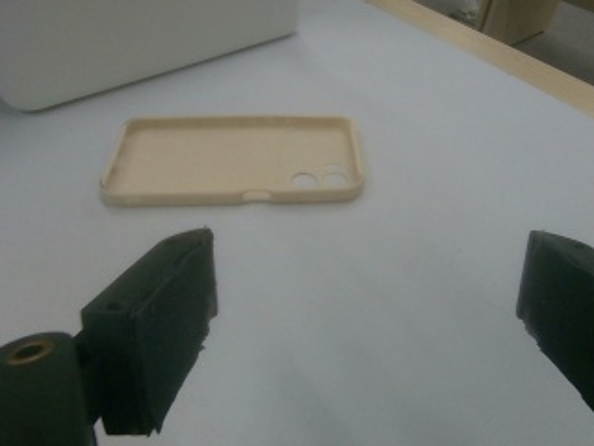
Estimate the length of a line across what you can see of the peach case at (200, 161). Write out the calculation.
Physical size ≈ 17.2 cm
Edge pixels: (107, 163), (360, 158)
Size in the image = √((360 - 107)² + (163 - 158)²) = 253 px
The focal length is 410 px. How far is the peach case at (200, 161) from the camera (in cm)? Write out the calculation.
Distance from the camera = focal length × physical size / size in the image = 410 × 17.2 / 253 = 27.9 cm
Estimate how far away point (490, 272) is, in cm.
23.4
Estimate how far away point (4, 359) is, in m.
0.06
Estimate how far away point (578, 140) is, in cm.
32.0
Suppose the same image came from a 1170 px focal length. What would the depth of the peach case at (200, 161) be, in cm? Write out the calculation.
Distance from the camera = focal length × physical size / size in the image = 1170 × 17.2 / 253 = 79.5 cm
